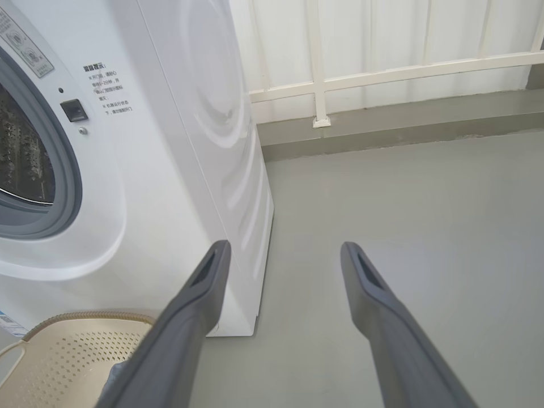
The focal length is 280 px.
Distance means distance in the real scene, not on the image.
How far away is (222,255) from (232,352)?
1.636 ft

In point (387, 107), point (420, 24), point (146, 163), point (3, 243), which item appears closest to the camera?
point (146, 163)

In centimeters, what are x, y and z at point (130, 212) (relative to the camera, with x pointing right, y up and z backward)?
(-17.4, -1.1, -34.4)

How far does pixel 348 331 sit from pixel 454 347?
0.554 feet

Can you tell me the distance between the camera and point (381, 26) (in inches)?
35.47

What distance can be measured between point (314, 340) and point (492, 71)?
1.155 m

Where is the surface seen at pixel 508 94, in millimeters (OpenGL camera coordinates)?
(880, 407, -994)

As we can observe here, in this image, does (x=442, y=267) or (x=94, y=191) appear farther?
(x=442, y=267)

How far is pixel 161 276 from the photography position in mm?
417

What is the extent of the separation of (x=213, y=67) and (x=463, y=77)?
3.452 feet

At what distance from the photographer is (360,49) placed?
95.1cm

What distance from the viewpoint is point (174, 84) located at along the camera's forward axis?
0.302 metres

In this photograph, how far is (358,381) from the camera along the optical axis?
0.432 m

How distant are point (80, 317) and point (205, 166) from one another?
376mm

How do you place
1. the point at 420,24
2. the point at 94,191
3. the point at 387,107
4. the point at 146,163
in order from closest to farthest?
the point at 146,163 < the point at 94,191 < the point at 420,24 < the point at 387,107

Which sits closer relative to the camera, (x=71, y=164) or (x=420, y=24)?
(x=71, y=164)

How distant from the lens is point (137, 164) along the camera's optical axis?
300 millimetres

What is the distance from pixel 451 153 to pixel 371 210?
0.393 meters

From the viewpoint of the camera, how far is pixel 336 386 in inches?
17.00

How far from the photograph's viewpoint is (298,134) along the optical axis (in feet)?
3.452

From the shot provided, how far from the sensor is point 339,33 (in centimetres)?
92.9

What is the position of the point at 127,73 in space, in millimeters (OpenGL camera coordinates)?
(-128, 116, -245)
